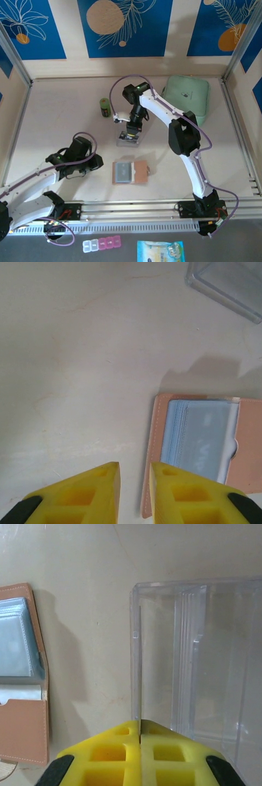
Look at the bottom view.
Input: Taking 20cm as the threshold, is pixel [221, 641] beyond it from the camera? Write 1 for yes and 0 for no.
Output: 0
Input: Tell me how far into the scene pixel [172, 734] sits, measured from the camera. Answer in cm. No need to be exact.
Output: Depth: 8cm.
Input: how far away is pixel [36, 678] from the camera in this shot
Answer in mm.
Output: Approximately 185mm.
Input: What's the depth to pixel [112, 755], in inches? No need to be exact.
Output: Around 3in.
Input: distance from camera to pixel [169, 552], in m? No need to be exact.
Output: It's about 0.14m away.
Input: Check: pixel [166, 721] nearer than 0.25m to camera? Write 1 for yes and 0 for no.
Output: 1
